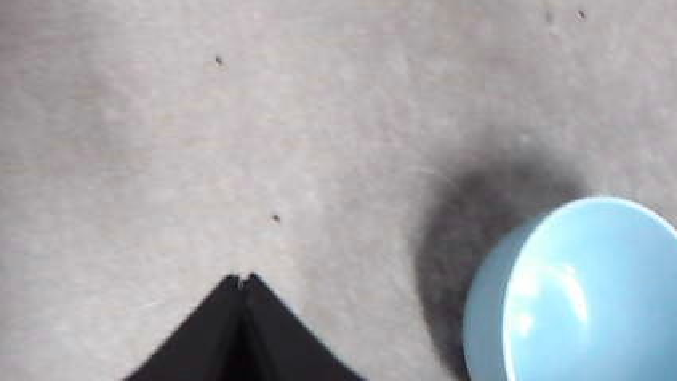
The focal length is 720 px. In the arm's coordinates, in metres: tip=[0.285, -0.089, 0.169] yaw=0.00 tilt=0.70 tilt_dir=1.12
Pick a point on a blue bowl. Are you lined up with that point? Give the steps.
Blue bowl: pixel (592, 322)
Going straight down, the gripper lands at: (100, 323)
Error right in the image ≈ 0.237 m
Error up in the image ≈ 0.002 m
Image right, in the arm's axes = (cos(yaw), sin(yaw)) = (cos(0.00), sin(0.00)) = (1.000, 0.000)
Image up, in the arm's axes = (-sin(yaw), cos(yaw)) = (0.000, 1.000)
Move = error right · image right + error up · image up = 0.237 · (1.000, 0.000) + 0.002 · (0.000, 1.000) = (0.237, 0.002) m
Goal = tip + move = (0.285, -0.089) + (0.237, 0.002) = (0.522, -0.087) m
Length of the move = √(0.237² + 0.002²) = 0.237 m
Lined up (within 0.02 m)? 0.237 ≥ 0.02, so no
